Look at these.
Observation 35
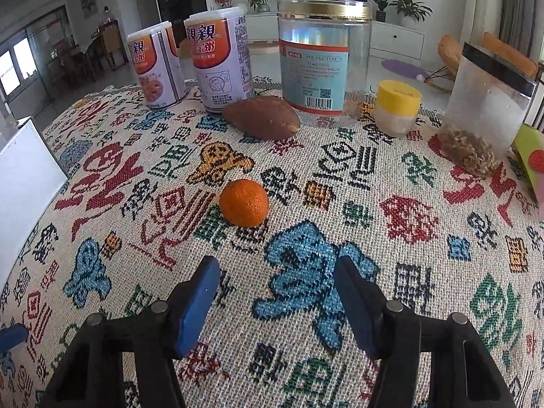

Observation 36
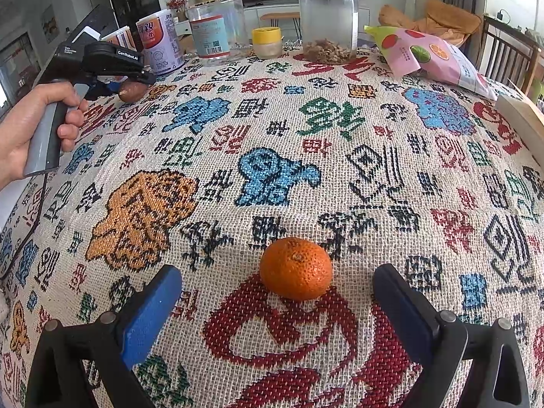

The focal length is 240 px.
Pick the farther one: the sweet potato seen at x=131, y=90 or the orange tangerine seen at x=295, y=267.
The sweet potato.

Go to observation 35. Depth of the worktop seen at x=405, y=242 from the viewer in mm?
137 millimetres.

